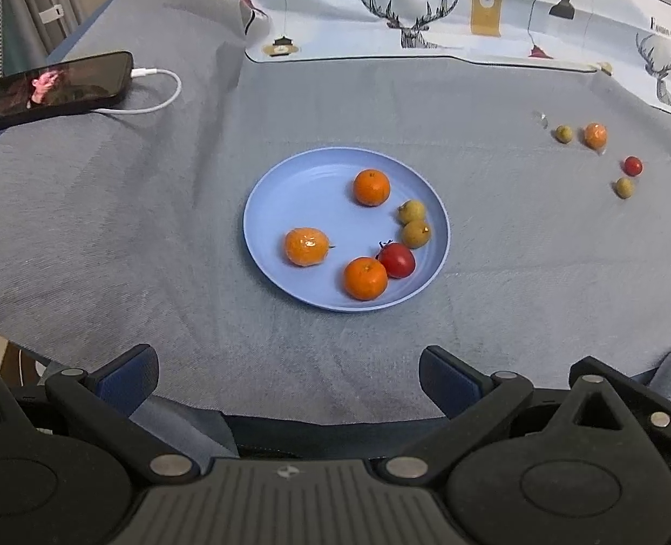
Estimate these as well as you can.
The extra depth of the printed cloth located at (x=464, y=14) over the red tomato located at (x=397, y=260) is 10.1 inches.
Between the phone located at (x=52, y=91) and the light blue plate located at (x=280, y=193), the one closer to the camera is the phone.
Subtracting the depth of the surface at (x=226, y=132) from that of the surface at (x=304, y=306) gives -4.2 inches.
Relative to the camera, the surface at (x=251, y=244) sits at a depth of 14.0 inches.
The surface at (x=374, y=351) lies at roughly 13.3 inches from the camera.
